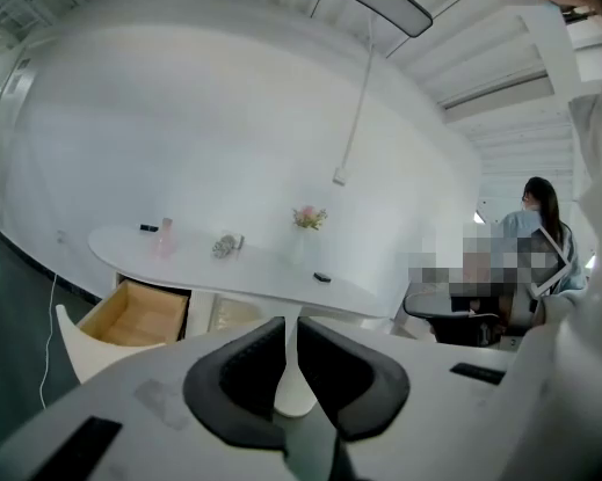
greater camera distance (point (207, 305), point (319, 165)): point (319, 165)
point (294, 188) camera range: 986 millimetres
point (407, 167) depth from viewpoint: 1208 millimetres
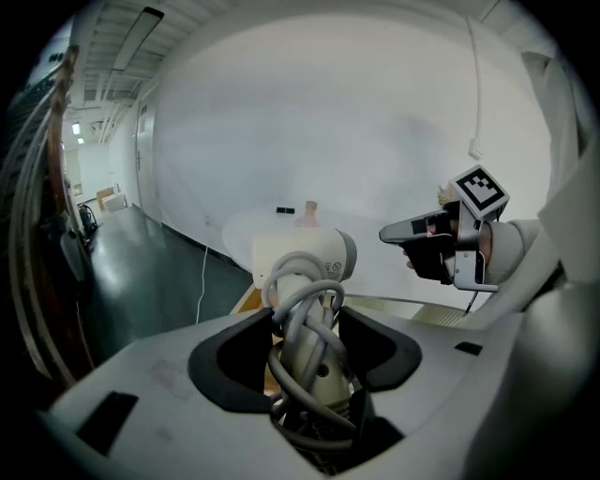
greater camera distance (point (187, 234), point (368, 127)): point (187, 234)
point (404, 127) camera range: 487 millimetres
point (407, 127) depth from viewpoint: 484 millimetres
